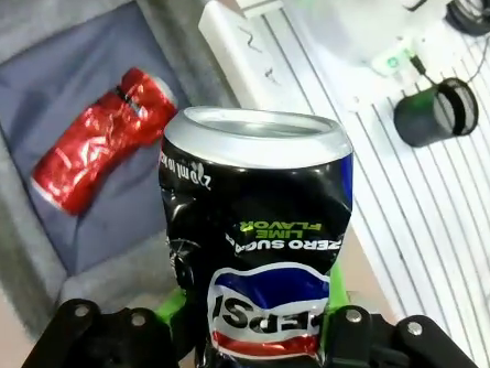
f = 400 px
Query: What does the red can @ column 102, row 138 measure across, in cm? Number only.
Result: 5.0
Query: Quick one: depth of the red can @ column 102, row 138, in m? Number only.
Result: 0.290
